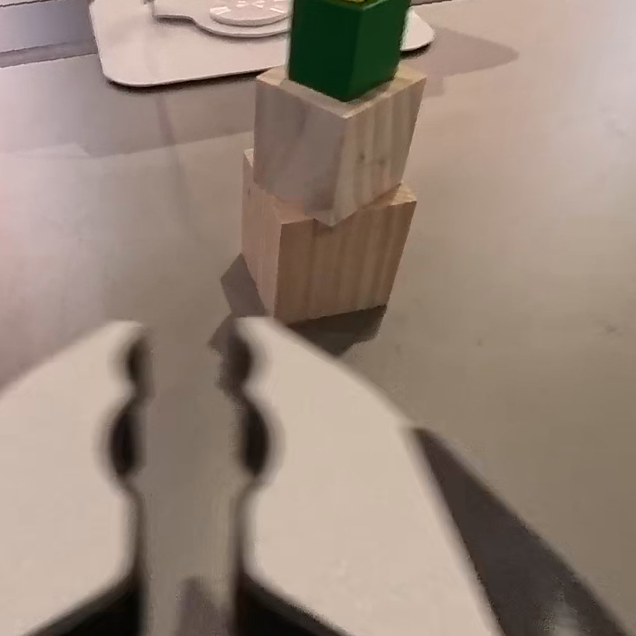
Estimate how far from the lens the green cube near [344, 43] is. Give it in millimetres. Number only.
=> 184
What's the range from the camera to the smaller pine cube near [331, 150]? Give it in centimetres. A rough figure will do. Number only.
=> 20
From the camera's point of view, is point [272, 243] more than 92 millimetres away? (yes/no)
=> Yes.
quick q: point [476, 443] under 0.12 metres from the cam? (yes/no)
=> No.
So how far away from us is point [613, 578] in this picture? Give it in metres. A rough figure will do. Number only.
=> 0.19
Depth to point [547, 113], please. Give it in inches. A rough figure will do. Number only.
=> 15
